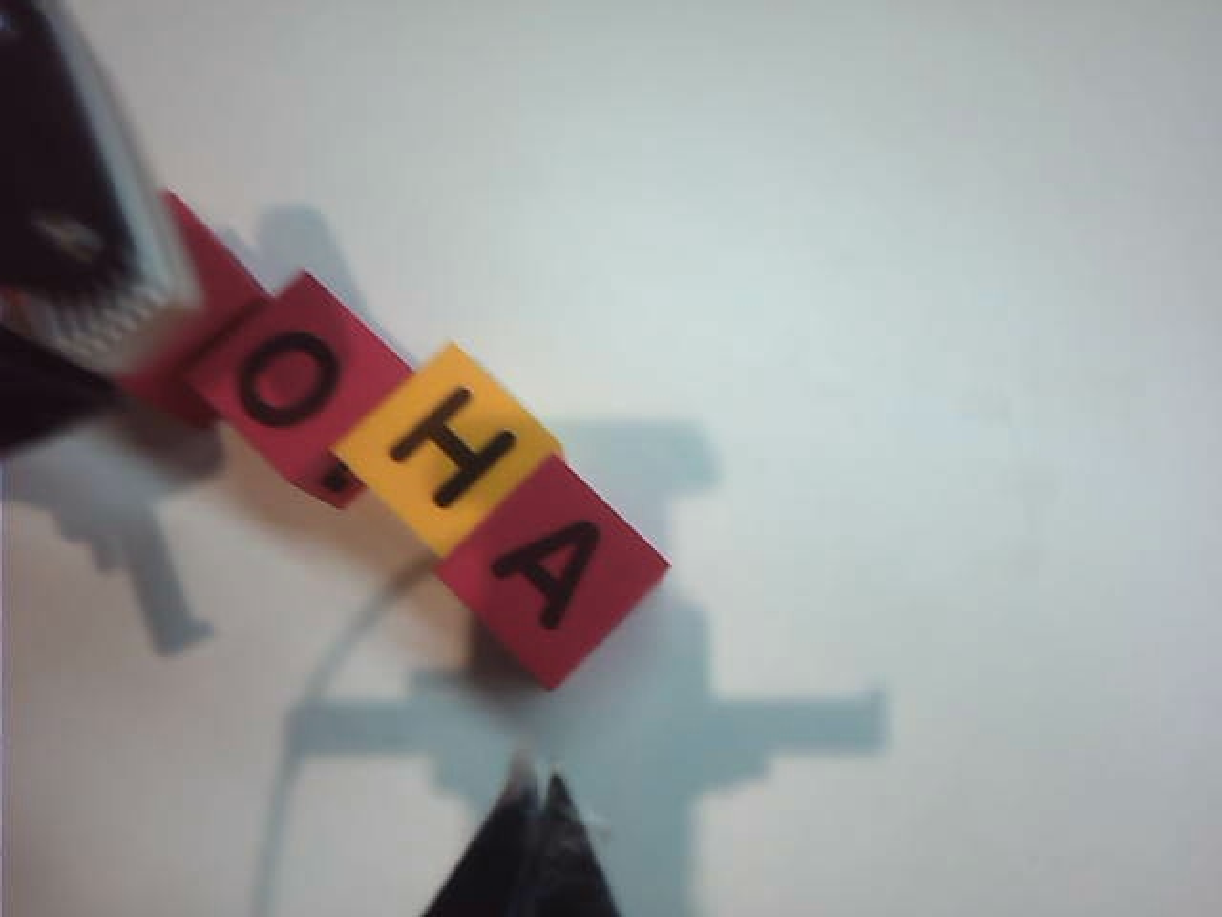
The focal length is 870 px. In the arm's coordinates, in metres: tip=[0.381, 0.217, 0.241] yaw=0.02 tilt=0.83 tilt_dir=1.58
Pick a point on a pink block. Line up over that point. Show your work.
Pink block: at (554, 568)
Where the gripper would land: (594, 733)
Error right in the picture: about -0.012 m
Error up in the picture: about 0.047 m
Picture right, in the arm's axes = (cos(yaw), sin(yaw)) = (cos(0.02), sin(0.02)) = (1.000, 0.020)
Picture up, in the arm's axes = (-sin(yaw), cos(yaw)) = (-0.020, 1.000)
Move = error right * picture right + error up * picture up = -0.012 * (1.000, 0.020) + 0.047 * (-0.020, 1.000) = (-0.013, 0.047) m
New position = tip + move = (0.381, 0.217) + (-0.013, 0.047) = (0.368, 0.264) m
Distance to move = sqrt((-0.013)^2 + 0.047^2) = 0.049 m
Lined up before moving (within 0.02 m)? 0.049 >= 0.02, so no
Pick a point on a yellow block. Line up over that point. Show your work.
Yellow block: at (409, 469)
Where the gripper would land: (594, 733)
Error right in the picture: about -0.057 m
Error up in the picture: about 0.076 m
Picture right, in the arm's axes = (cos(yaw), sin(yaw)) = (cos(0.02), sin(0.02)) = (1.000, 0.020)
Picture up, in the arm's axes = (-sin(yaw), cos(yaw)) = (-0.020, 1.000)
Move = error right * picture right + error up * picture up = -0.057 * (1.000, 0.020) + 0.076 * (-0.020, 1.000) = (-0.059, 0.075) m
New position = tip + move = (0.381, 0.217) + (-0.059, 0.075) = (0.322, 0.292) m
Distance to move = sqrt((-0.059)^2 + 0.075^2) = 0.095 m
Lined up before moving (within 0.02 m)? 0.095 >= 0.02, so no
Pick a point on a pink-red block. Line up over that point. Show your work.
Pink-red block: at (231, 291)
Where the gripper would land: (594, 733)
Error right in the picture: about -0.117 m
Error up in the picture: about 0.133 m
Picture right, in the arm's axes = (cos(yaw), sin(yaw)) = (cos(0.02), sin(0.02)) = (1.000, 0.020)
Picture up, in the arm's axes = (-sin(yaw), cos(yaw)) = (-0.020, 1.000)
Move = error right * picture right + error up * picture up = -0.117 * (1.000, 0.020) + 0.133 * (-0.020, 1.000) = (-0.120, 0.131) m
New position = tip + move = (0.381, 0.217) + (-0.120, 0.131) = (0.261, 0.348) m
Distance to move = sqrt((-0.120)^2 + 0.131^2) = 0.178 m
Lined up before moving (within 0.02 m)? 0.178 >= 0.02, so no
